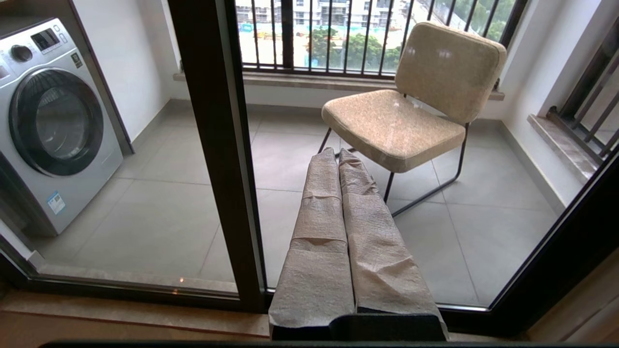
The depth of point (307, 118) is 6.9 ft.
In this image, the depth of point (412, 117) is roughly 5.0 ft.
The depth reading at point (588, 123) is 4.9 ft.
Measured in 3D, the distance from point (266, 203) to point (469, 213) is 3.3 ft.
